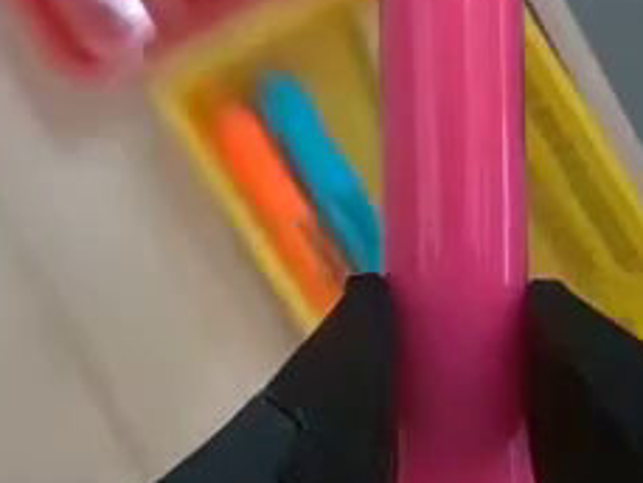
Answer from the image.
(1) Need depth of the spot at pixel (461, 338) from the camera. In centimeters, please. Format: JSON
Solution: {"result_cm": 10}
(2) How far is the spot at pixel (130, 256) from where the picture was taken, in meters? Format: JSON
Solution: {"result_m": 0.31}
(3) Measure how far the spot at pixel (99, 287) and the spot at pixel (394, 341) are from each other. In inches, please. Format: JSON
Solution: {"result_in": 9}
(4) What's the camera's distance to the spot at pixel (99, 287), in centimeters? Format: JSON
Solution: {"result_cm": 30}
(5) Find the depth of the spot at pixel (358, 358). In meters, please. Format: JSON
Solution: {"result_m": 0.08}
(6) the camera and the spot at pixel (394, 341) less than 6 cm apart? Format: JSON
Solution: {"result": false}
